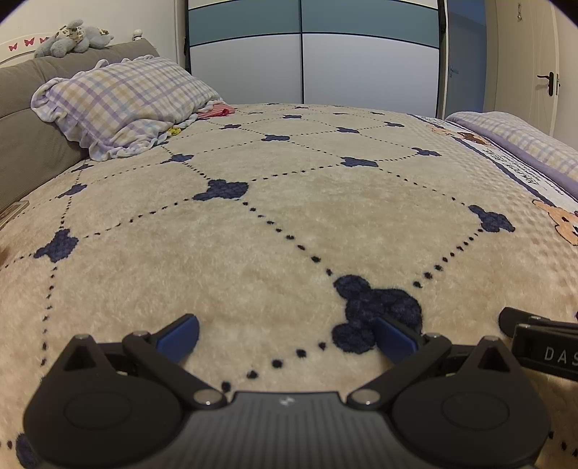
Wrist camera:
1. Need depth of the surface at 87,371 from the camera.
About 2.3 in.
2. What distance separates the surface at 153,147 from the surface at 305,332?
It's about 24.4 in.
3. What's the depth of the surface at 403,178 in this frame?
I'd say 12.8 in.
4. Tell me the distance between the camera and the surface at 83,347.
2.8 in or so.
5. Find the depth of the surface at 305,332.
Roughly 5.4 in.
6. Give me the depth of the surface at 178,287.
The surface at 178,287 sits about 6.5 in away.
